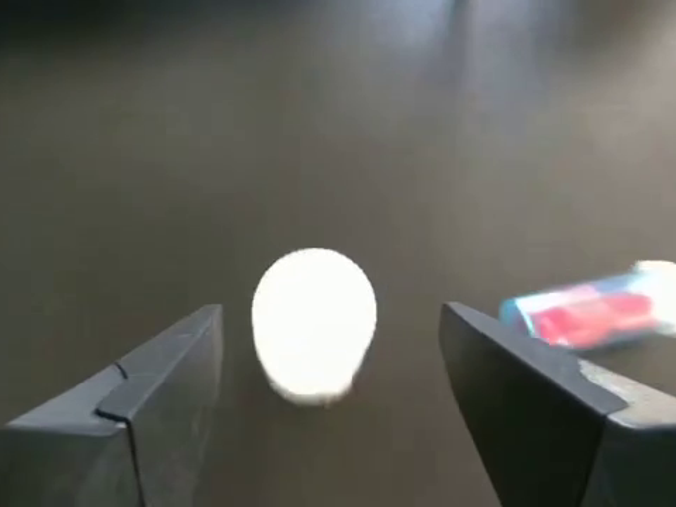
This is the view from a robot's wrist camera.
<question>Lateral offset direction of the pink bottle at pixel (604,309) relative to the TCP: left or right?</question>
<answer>right</answer>
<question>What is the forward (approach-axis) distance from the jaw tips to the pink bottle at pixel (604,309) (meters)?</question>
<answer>0.047</answer>
